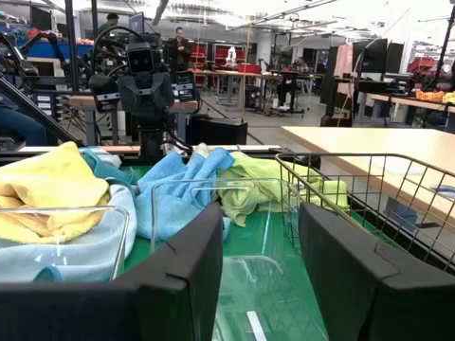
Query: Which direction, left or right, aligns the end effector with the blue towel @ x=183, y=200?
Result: Left
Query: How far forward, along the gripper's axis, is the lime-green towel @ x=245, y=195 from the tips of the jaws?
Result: Around 38.6 cm
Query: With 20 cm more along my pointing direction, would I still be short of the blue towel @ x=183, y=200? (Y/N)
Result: Y
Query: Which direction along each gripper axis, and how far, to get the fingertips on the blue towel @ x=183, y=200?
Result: Left by 8.4 cm, down by 16.2 cm, forward by 34.8 cm
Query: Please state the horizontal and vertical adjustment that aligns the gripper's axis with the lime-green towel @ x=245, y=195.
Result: Right by 1.8 cm, down by 17.1 cm
